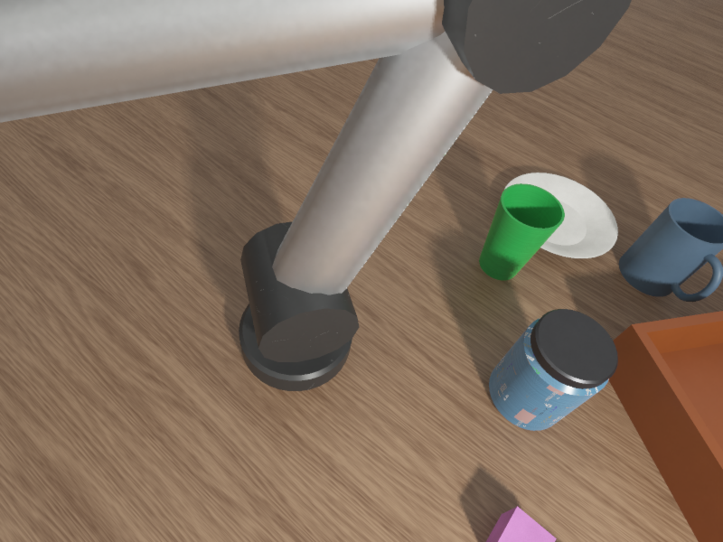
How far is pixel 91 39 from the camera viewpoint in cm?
24.7

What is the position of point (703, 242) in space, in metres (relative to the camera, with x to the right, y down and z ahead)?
(0.402, -0.033, 0.544)

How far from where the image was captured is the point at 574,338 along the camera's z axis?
16.68 inches

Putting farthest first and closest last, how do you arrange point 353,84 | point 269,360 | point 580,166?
point 353,84, point 580,166, point 269,360

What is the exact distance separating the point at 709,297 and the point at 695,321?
0.17 m

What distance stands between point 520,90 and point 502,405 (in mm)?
337

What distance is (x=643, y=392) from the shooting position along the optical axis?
495mm

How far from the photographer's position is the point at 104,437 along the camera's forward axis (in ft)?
1.43

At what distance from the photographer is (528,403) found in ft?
1.48

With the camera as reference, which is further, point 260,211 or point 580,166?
point 580,166

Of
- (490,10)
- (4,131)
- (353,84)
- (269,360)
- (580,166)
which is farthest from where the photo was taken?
(353,84)

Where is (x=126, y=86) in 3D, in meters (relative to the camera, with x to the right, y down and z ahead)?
(-0.137, -0.107, 0.269)

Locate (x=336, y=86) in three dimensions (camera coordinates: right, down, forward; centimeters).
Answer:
(-4.5, -33.5, 83.8)

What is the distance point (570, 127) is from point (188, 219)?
2.257 ft

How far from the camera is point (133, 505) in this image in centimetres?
40.7

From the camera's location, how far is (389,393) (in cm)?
49.9

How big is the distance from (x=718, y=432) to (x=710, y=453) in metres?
0.12

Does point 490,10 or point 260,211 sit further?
point 260,211

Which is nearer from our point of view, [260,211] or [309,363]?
[309,363]

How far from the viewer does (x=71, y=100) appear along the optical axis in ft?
0.91

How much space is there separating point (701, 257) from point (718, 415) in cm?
18.5

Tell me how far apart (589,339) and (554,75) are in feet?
0.86

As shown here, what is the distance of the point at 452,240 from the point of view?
64.5cm
